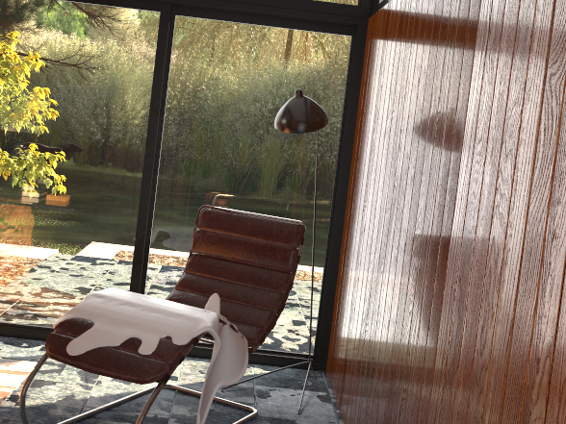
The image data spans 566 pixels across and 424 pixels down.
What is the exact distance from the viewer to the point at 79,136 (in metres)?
4.63

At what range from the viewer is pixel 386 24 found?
399cm

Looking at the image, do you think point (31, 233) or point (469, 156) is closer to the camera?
point (469, 156)

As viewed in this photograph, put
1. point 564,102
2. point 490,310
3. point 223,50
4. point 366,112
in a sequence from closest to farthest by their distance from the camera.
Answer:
point 564,102 → point 490,310 → point 366,112 → point 223,50

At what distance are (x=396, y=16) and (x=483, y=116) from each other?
163 cm

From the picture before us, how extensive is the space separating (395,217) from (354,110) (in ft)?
4.93

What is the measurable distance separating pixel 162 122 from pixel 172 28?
522 mm

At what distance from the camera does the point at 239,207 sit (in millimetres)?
4756

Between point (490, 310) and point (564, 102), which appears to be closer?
point (564, 102)

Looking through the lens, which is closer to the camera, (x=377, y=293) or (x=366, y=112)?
(x=377, y=293)

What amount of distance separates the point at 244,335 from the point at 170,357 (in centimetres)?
71

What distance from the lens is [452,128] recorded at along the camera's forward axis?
100 inches

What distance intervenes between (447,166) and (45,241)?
2790 millimetres

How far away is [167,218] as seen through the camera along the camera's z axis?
4741 mm

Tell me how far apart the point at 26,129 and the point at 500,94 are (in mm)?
3168

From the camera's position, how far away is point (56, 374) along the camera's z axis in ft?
13.7

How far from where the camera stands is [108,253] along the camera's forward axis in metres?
4.70

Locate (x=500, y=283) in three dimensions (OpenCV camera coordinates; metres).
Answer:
(0.49, 0.16, 1.97)

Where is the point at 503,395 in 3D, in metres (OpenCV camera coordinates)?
(0.47, 0.39, 1.88)

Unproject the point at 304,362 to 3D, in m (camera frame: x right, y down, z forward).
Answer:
(0.11, 0.80, 4.59)

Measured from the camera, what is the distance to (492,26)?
2236 mm

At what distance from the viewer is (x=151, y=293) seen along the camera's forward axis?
188 inches

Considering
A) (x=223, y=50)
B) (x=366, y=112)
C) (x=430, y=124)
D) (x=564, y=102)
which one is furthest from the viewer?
(x=223, y=50)
